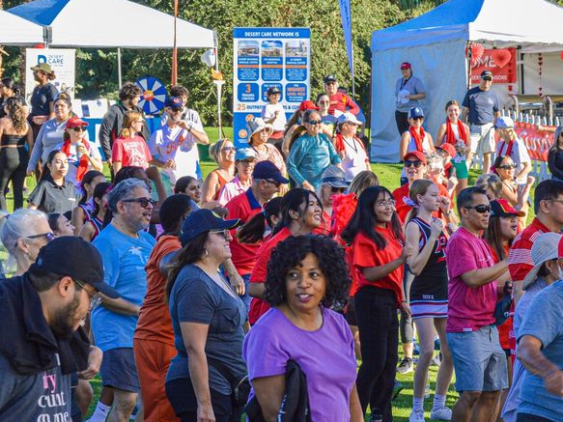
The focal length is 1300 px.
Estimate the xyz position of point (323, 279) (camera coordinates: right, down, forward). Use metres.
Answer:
(0.16, 0.26, 4.97)

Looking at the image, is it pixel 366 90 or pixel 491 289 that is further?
pixel 366 90

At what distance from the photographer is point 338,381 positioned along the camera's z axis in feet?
16.1

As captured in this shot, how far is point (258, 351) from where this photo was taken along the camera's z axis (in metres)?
4.86

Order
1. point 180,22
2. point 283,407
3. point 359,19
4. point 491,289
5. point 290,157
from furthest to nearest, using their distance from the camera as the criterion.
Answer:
point 359,19, point 180,22, point 290,157, point 491,289, point 283,407

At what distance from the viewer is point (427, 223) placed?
9274mm

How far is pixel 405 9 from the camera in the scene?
146 feet

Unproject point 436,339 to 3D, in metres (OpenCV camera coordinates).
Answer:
(1.60, 1.32, 13.30)

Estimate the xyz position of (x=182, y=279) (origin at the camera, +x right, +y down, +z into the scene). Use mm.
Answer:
(-464, 324, 6185)

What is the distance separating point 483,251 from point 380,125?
62.9ft

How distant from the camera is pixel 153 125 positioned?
72.8 ft

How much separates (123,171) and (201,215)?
4083 millimetres

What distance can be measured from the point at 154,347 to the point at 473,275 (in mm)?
2319

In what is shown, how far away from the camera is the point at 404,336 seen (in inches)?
470

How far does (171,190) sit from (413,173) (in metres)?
2.50

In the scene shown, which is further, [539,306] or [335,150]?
[335,150]

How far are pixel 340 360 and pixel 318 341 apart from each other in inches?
4.6

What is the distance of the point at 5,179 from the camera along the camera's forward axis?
57.5 feet

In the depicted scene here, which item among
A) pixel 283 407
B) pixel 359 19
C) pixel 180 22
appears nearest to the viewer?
pixel 283 407

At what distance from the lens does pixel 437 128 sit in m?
26.0

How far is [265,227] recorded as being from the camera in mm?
8744

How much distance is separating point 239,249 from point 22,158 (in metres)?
9.10

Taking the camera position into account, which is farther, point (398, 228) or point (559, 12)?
point (559, 12)
